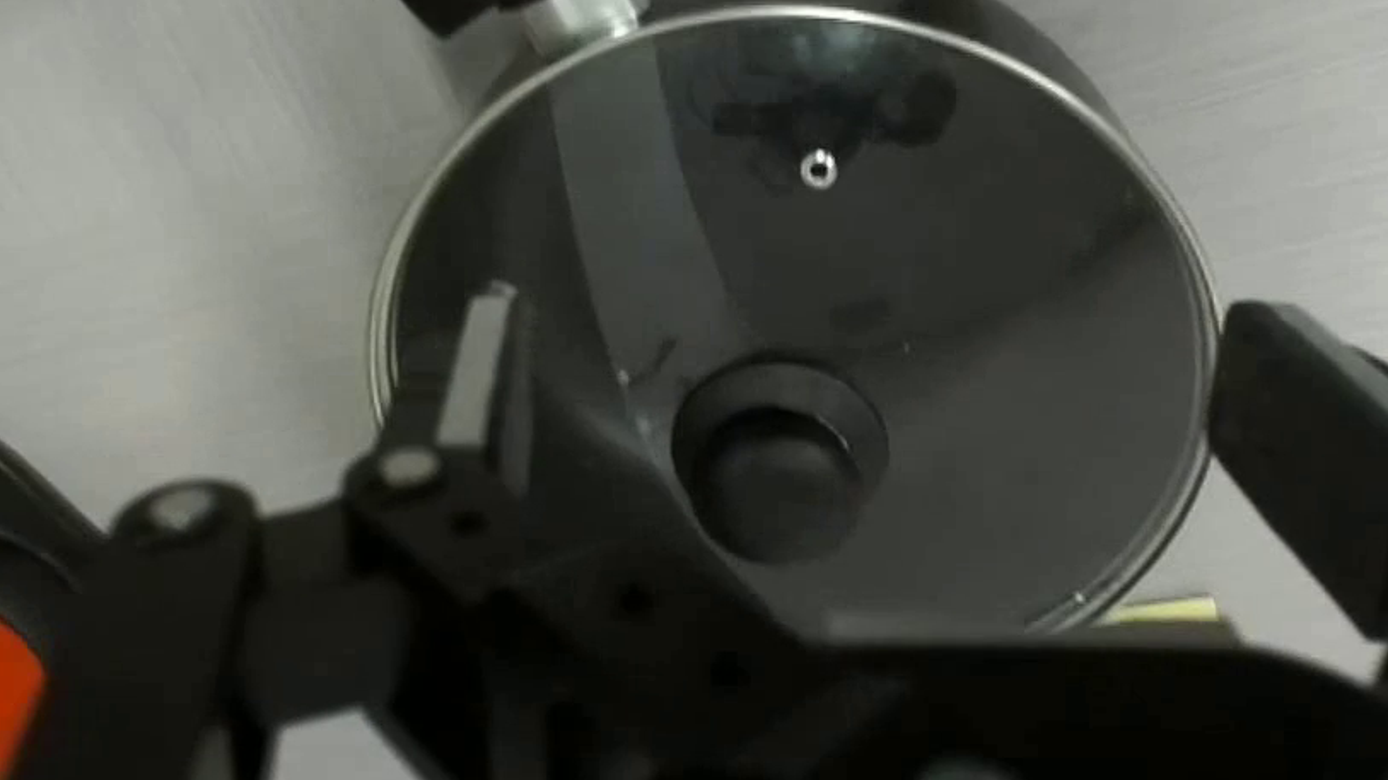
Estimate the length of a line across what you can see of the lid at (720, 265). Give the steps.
True size ~ 24.0 cm
Endpoints: (451, 153), (1200, 467)
Size in pixels = sqrt((1200 - 451)**2 + (467 - 153)**2) = 812 px
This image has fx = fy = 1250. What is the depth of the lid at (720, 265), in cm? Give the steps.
Distance = focal length * true size / size in pixels = 1250 * 24.0 / 812 = 36.9 cm
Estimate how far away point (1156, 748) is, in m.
0.09
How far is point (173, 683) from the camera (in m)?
0.09
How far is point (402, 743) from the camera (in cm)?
11.6
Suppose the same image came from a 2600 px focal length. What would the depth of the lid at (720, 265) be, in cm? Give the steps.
Distance = focal length * true size / size in pixels = 2600 * 24.0 / 812 = 76.8 cm
